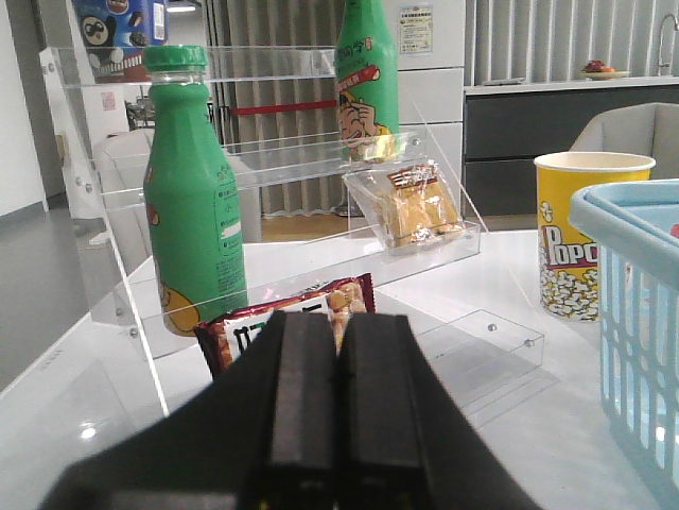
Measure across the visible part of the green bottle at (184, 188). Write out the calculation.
True size ~ 6.4 cm
Edges: (143, 195), (235, 181)
Size in pixels = sqrt((235 - 143)**2 + (195 - 181)**2) = 93 px
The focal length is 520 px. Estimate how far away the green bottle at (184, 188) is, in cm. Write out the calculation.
Distance = focal length * true size / size in pixels = 520 * 6.4 / 93 = 35.8 cm
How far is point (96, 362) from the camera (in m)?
0.560
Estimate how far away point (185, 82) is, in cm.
35.1
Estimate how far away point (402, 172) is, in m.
0.508
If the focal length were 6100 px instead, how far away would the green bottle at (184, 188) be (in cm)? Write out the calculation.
Distance = focal length * true size / size in pixels = 6100 * 6.4 / 93 = 419.8 cm
